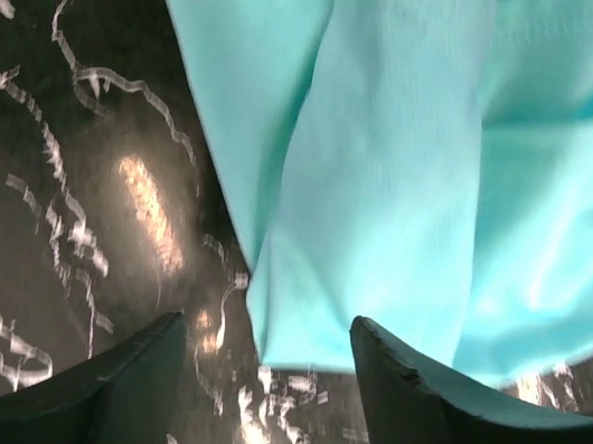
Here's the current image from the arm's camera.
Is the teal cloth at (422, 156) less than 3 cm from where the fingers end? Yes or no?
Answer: No
